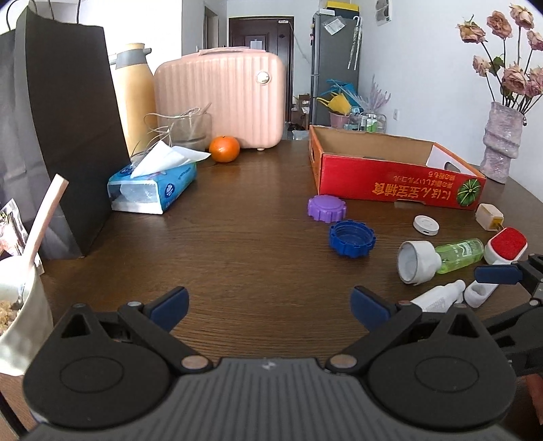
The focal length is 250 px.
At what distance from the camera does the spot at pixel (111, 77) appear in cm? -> Along the camera's viewing axis, the spot at pixel (111, 77) is 33.5 centimetres out.
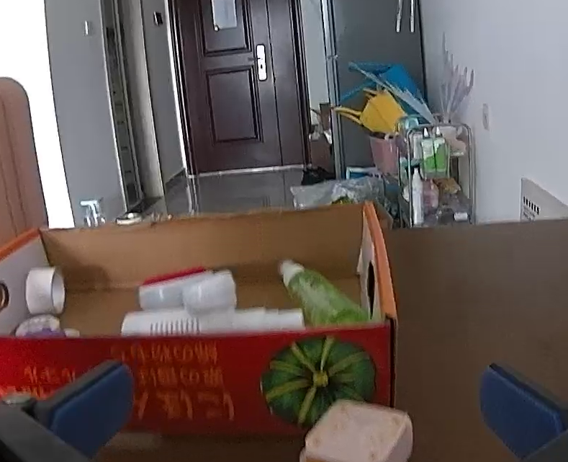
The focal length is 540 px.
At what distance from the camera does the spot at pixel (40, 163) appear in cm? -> Along the camera's viewing axis, the spot at pixel (40, 163) is 274.2 centimetres out.
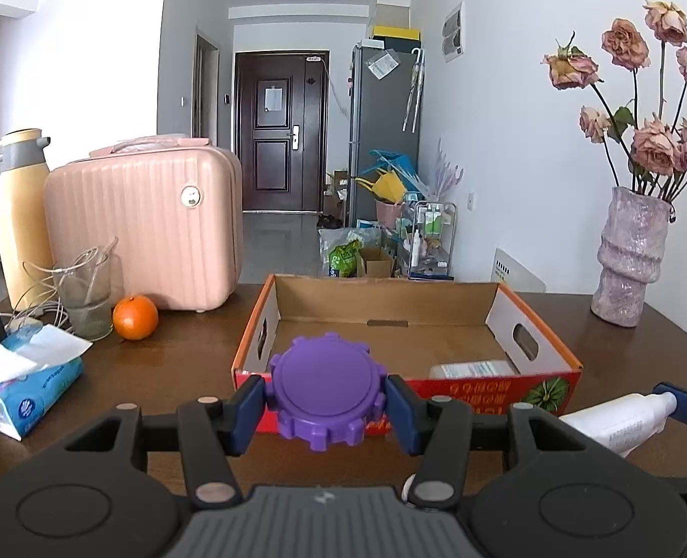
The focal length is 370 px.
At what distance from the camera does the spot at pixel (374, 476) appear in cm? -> Along the camera's viewing axis, the spot at pixel (374, 476) is 27.8 centimetres out.
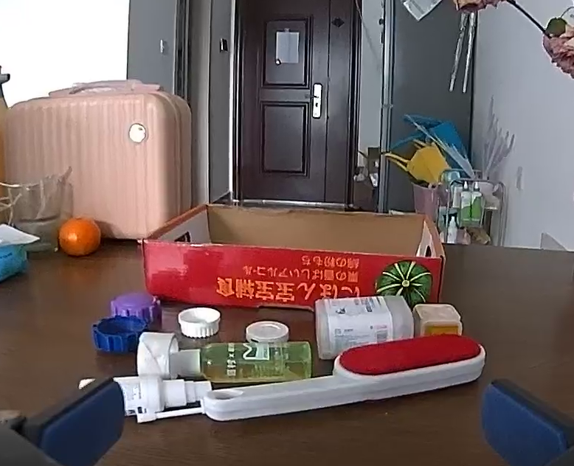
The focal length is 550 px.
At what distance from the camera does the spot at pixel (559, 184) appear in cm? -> Along the camera's viewing axis, the spot at pixel (559, 184) is 158.7 centimetres out.
